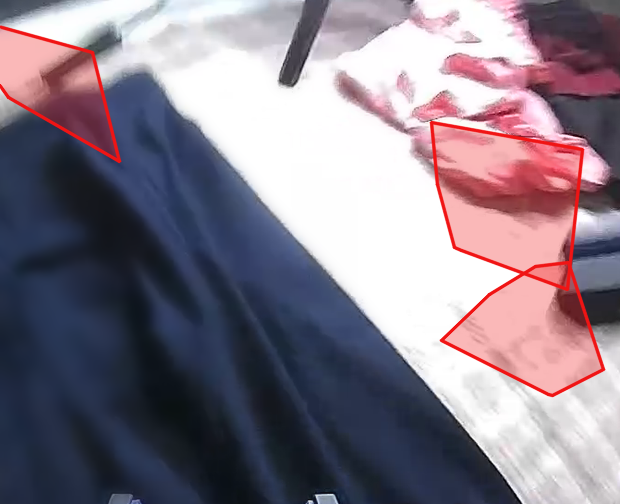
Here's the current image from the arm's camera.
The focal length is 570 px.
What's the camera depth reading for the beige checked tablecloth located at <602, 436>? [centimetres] roughly 27.7 cm
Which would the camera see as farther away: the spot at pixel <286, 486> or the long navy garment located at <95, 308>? the long navy garment located at <95, 308>
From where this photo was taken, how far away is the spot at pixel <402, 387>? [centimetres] roughly 26.9 cm
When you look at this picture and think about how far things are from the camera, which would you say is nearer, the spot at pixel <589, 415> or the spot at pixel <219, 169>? the spot at pixel <589, 415>
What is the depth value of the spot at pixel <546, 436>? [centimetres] roughly 27.1 cm
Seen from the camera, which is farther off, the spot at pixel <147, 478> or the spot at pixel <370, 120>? the spot at pixel <370, 120>
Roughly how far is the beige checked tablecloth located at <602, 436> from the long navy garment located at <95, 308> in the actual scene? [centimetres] roughly 28.0 cm
